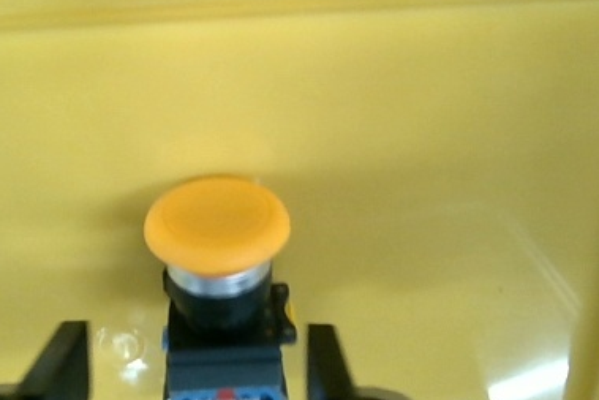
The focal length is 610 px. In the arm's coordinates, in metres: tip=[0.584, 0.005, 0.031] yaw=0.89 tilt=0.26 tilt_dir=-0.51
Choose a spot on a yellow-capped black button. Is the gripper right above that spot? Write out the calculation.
Yellow-capped black button: pixel (220, 298)
Going straight down, the gripper lands at: (202, 345)
Error right in the picture ≈ 0.006 m
Error up in the picture ≈ 0.016 m
Picture right, in the arm's axes = (cos(yaw), sin(yaw)) = (cos(0.89), sin(0.89)) = (0.629, 0.777)
Picture up, in the arm's axes = (-sin(yaw), cos(yaw)) = (-0.777, 0.629)
Move = error right * picture right + error up * picture up = 0.006 * (0.629, 0.777) + 0.016 * (-0.777, 0.629) = (-0.009, 0.015) m
Target = tip + move = (0.584, 0.005) + (-0.009, 0.015) = (0.575, 0.020) m
Length of the move = sqrt((-0.009)^2 + 0.015^2) = 0.017 m
Lined up (within 0.02 m)? 0.017 < 0.02, so yes
